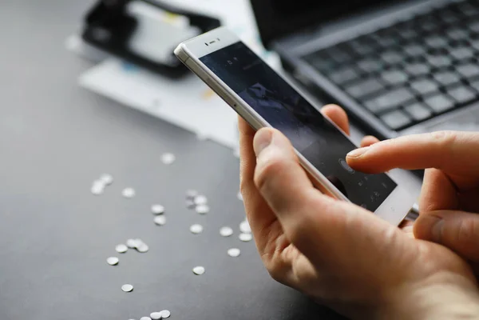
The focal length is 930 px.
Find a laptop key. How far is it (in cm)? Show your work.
Location: (389, 100)
Endpoints: (366, 107), (412, 92)
Apparent size = sqrt((412 - 366)^2 + (107 - 92)^2) = 48 px
True size: about 3.3 cm
Depth = focal length * true size / apparent size = 930 * 3.3 / 48 = 63.9 cm
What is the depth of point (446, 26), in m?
0.71
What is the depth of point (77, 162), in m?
0.63
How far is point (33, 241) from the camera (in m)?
0.56
